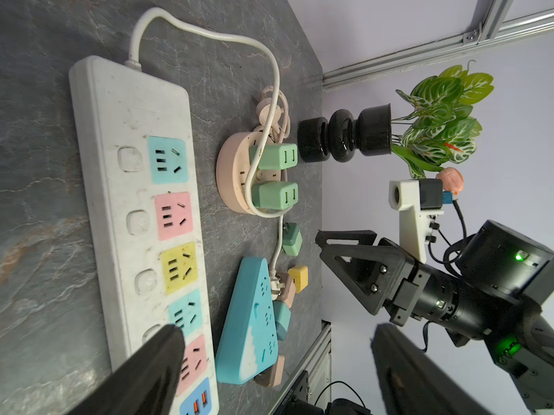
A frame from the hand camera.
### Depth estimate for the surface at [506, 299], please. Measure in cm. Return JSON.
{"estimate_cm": 23.1}

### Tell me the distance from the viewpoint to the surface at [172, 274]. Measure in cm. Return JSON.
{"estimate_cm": 18.8}

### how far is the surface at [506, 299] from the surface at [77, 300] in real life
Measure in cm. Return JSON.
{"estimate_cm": 36.7}

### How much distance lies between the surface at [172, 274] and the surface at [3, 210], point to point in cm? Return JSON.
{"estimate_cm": 10.3}

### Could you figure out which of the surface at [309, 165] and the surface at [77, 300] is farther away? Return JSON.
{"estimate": "surface at [309, 165]"}

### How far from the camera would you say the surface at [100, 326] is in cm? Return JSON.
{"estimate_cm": 16.9}

